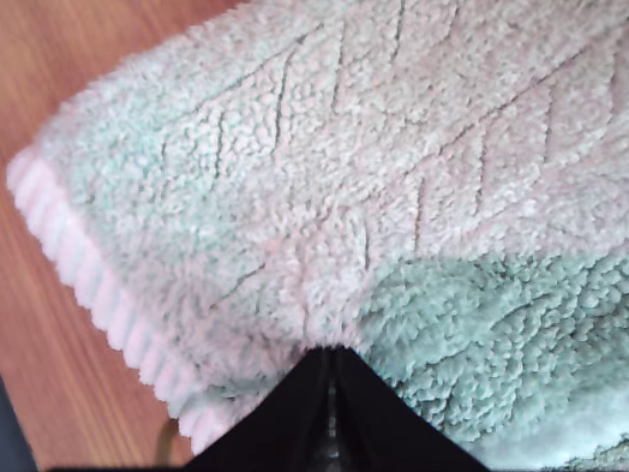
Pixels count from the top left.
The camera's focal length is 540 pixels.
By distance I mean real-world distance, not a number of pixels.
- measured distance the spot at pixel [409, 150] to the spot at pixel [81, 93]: 8 cm.
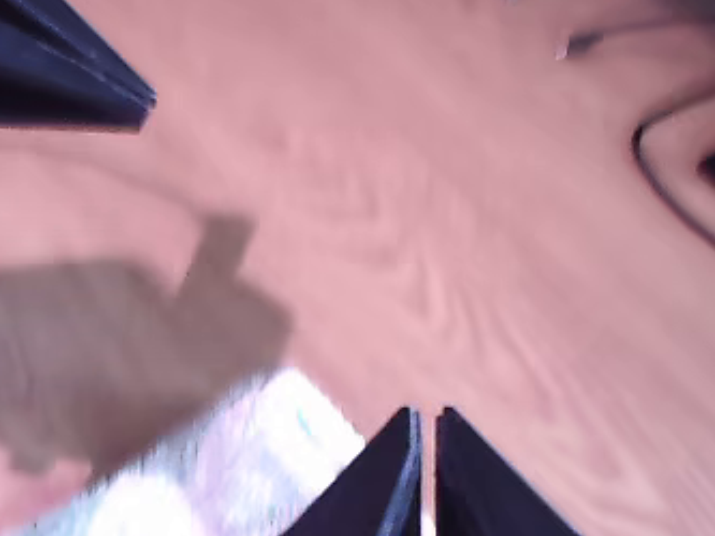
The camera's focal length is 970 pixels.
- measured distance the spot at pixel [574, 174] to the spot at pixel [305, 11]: 18 cm.
